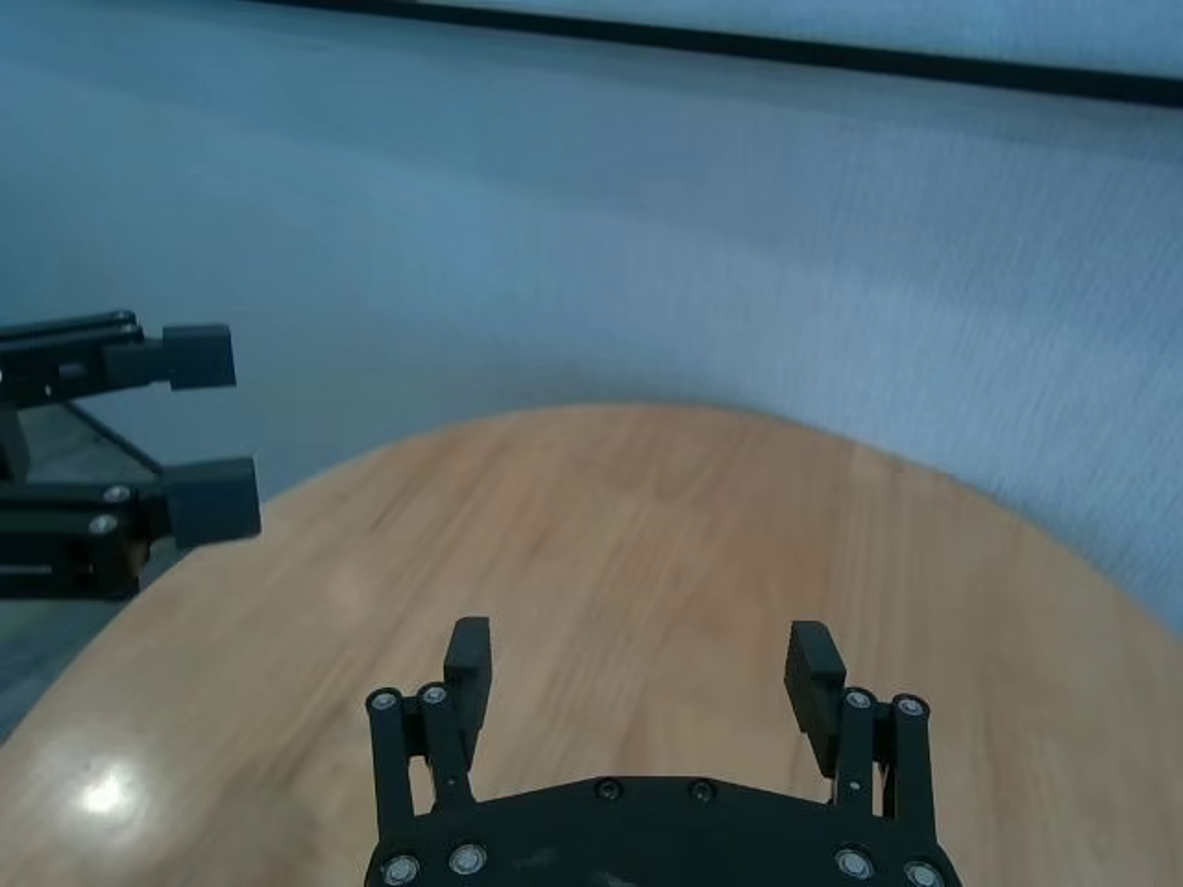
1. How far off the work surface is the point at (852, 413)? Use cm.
2.1 cm
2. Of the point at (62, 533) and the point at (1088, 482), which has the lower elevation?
the point at (1088, 482)
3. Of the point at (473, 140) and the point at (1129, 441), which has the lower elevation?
the point at (1129, 441)
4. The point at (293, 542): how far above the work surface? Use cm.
0.0 cm
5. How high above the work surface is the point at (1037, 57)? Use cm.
25.2 cm
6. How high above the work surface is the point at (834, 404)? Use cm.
2.3 cm
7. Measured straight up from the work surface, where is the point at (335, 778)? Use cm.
0.0 cm
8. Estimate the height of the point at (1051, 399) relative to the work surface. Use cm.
7.5 cm
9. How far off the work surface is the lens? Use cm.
31.7 cm
